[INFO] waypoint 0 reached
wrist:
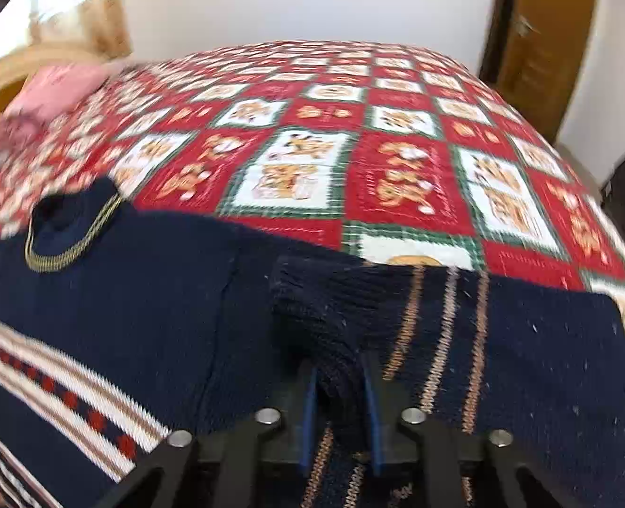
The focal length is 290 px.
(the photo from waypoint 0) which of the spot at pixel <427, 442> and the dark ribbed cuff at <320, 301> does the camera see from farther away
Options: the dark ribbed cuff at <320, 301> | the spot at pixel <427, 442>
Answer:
the dark ribbed cuff at <320, 301>
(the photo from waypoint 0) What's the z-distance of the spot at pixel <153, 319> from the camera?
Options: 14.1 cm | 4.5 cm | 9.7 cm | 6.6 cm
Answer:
14.1 cm
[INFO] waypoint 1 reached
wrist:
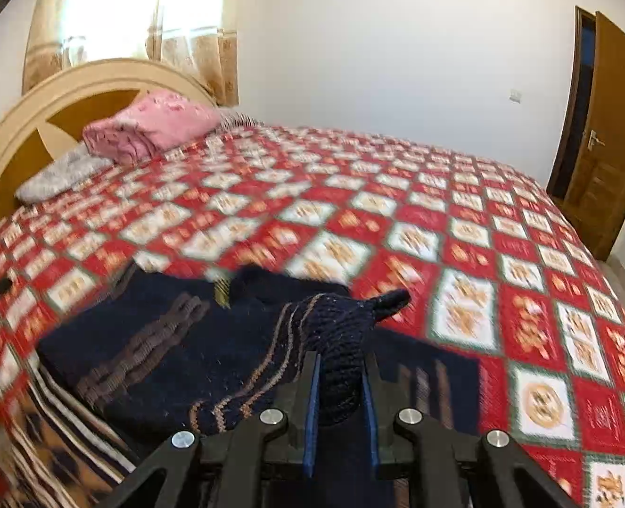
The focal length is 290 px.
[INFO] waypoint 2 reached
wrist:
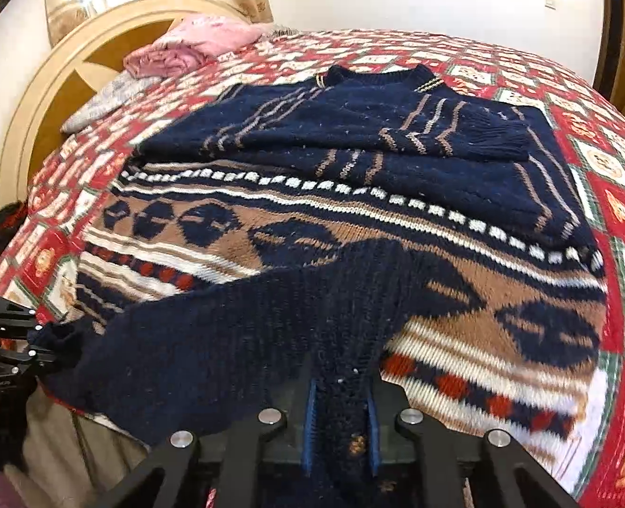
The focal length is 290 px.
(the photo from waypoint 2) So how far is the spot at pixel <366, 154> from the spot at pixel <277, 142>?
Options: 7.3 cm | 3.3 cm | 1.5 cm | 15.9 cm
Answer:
7.3 cm
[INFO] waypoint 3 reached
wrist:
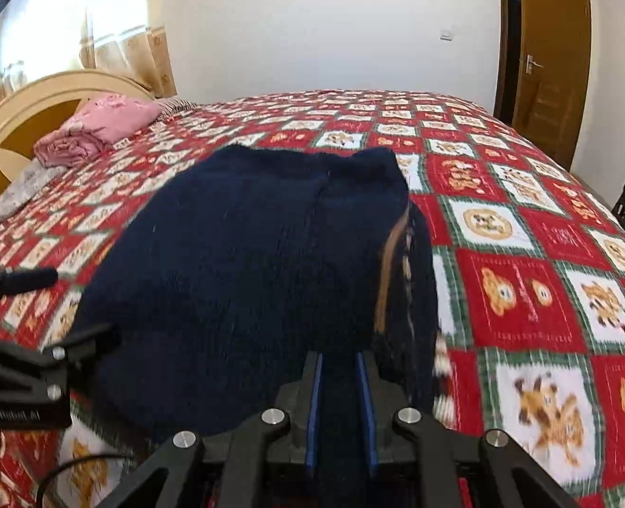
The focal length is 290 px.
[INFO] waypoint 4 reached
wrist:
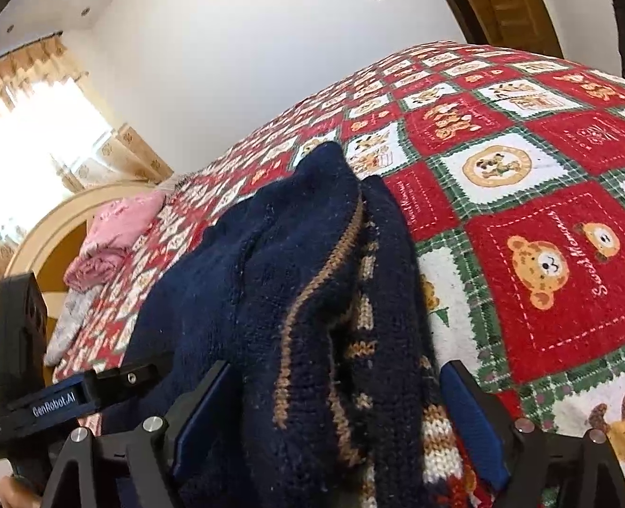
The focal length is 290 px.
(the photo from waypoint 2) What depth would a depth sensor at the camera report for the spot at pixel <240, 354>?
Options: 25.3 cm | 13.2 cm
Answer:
13.2 cm
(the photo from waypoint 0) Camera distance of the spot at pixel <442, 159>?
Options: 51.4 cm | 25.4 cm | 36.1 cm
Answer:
25.4 cm
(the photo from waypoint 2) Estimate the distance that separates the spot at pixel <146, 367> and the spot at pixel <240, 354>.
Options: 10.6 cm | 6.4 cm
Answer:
6.4 cm
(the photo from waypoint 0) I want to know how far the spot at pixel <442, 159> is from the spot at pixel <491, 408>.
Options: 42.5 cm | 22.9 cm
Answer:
22.9 cm
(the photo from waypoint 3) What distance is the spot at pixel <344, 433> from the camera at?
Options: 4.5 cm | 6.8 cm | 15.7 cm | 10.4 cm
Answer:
10.4 cm
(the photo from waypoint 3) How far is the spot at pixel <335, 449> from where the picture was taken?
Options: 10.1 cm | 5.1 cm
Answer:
10.1 cm
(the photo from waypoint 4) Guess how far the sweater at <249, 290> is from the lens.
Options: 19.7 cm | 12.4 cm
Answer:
12.4 cm
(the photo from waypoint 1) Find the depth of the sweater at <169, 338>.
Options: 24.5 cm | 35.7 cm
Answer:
24.5 cm
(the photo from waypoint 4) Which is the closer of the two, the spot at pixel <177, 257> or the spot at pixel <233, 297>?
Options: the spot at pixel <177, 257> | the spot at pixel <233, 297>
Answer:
the spot at pixel <233, 297>
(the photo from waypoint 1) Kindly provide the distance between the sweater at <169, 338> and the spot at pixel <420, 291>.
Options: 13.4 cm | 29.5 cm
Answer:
29.5 cm
